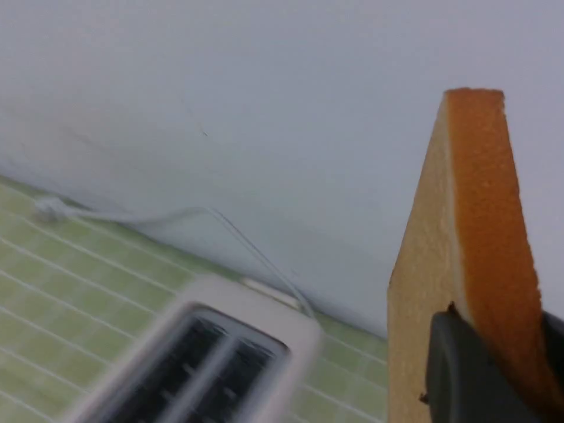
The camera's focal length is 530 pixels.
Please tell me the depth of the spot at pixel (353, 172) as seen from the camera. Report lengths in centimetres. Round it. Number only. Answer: 49
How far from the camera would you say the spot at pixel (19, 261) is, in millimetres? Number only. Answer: 611
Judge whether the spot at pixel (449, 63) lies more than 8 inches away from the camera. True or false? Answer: true
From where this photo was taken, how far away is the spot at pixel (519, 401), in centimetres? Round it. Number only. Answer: 8
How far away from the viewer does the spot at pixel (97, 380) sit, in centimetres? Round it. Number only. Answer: 52
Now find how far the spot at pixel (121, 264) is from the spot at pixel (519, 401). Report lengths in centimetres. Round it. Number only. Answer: 60
